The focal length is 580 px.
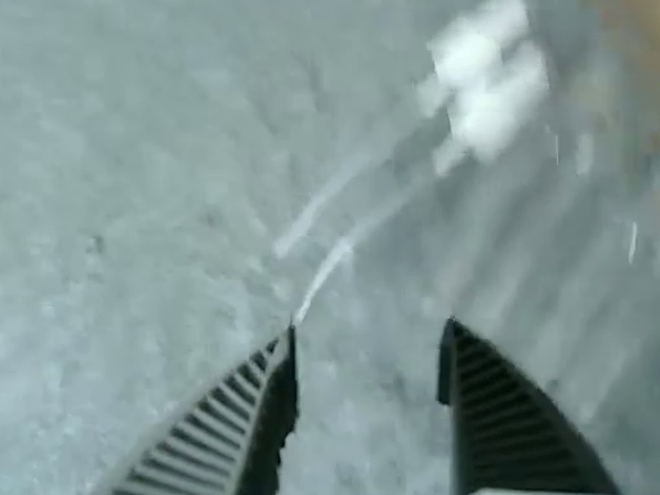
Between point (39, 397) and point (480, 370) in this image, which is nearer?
point (480, 370)

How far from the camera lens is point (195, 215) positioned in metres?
0.257

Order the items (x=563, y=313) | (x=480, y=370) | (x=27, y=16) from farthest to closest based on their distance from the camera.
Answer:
(x=27, y=16), (x=563, y=313), (x=480, y=370)

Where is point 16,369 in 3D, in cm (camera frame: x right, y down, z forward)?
(-14.7, 5.7, 27.9)

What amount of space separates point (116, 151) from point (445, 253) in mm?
156

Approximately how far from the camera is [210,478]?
8.5cm

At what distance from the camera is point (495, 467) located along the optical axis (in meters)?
0.086

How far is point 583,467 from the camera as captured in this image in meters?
0.083

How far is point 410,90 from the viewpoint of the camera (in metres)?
0.234

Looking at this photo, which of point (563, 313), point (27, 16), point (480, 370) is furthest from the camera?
point (27, 16)

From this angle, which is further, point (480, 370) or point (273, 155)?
point (273, 155)

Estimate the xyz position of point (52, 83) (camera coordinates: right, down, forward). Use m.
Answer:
(-0.132, -0.078, 0.285)

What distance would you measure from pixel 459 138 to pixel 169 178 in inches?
5.01

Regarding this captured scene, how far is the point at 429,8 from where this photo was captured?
235mm

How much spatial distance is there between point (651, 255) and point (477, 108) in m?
0.083

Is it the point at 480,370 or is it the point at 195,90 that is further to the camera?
the point at 195,90

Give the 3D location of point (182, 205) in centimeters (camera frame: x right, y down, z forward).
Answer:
(-6.5, -1.8, 25.9)

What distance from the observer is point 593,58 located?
21.5 centimetres

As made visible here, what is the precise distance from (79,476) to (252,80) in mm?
193

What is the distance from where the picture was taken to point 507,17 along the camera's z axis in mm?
226

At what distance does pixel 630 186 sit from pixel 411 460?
0.431ft

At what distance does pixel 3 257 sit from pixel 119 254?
0.064m

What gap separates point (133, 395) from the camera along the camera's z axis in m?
0.260
